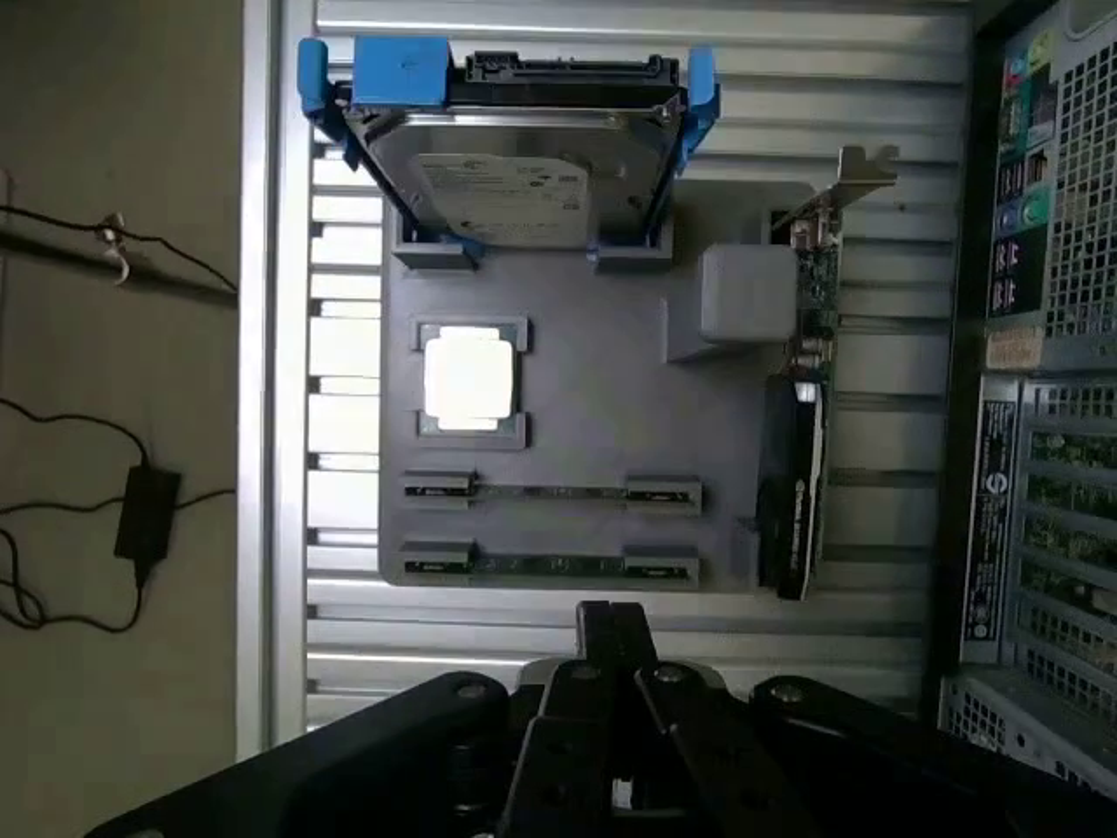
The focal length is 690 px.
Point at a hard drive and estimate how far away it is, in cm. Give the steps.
Pixel: (498, 149)
Endpoints: (330, 136), (691, 151)
Size in the image = √((691 - 330)² + (151 - 136)²) = 361 px
Physical size ≈ 11.2 cm
Distance = focal length × physical size / size in the image = 690 × 11.2 / 361 = 21.4 cm
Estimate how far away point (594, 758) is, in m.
0.082
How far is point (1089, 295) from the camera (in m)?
0.263
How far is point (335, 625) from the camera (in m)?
0.364
